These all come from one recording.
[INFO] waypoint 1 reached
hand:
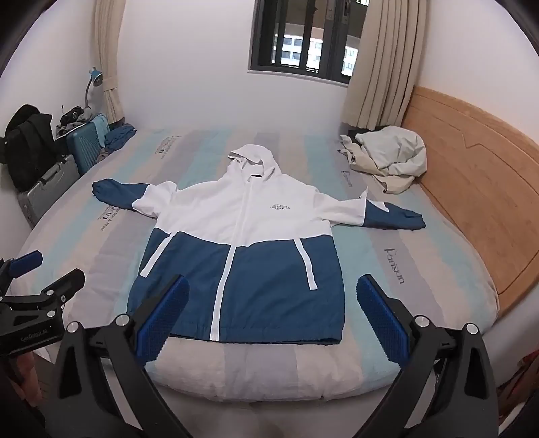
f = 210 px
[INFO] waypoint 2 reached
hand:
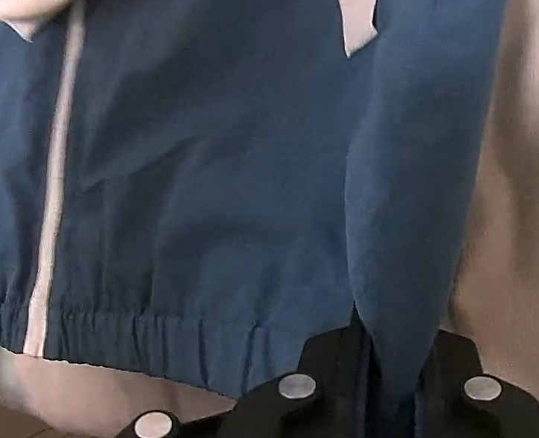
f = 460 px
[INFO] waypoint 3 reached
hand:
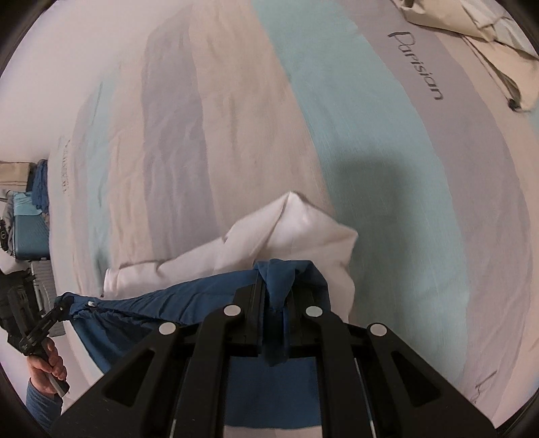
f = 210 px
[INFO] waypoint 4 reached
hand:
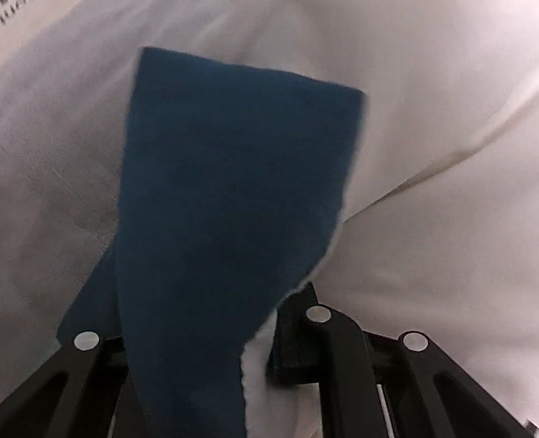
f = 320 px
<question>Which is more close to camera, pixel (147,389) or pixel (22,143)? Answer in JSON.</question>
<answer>{"answer": "pixel (147,389)"}</answer>
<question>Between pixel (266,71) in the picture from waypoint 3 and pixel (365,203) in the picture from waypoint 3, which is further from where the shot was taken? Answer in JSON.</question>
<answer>{"answer": "pixel (266,71) in the picture from waypoint 3"}</answer>
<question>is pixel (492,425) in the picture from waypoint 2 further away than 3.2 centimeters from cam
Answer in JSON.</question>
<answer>{"answer": true}</answer>
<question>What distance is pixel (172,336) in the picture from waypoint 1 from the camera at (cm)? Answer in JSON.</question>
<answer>{"answer_cm": 33.0}</answer>
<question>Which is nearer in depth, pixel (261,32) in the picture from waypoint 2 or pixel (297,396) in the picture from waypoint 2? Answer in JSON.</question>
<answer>{"answer": "pixel (297,396) in the picture from waypoint 2"}</answer>
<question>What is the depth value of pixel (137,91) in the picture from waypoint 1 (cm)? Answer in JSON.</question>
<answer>{"answer_cm": 95.8}</answer>
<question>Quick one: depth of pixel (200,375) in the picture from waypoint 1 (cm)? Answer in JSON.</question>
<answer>{"answer_cm": 29.0}</answer>
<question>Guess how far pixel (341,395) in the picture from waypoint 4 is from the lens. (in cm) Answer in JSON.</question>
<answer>{"answer_cm": 6.2}</answer>
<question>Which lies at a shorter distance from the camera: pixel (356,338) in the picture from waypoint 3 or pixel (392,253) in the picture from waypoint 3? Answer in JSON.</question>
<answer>{"answer": "pixel (356,338) in the picture from waypoint 3"}</answer>
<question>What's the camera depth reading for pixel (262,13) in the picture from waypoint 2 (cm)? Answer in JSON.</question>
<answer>{"answer_cm": 18.2}</answer>
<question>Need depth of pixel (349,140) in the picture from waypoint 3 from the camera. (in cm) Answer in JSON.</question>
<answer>{"answer_cm": 21.7}</answer>
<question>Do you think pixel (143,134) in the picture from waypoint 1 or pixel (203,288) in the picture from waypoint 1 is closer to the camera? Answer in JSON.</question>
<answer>{"answer": "pixel (203,288) in the picture from waypoint 1"}</answer>
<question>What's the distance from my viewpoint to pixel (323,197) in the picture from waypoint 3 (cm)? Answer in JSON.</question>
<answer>{"answer_cm": 22.0}</answer>
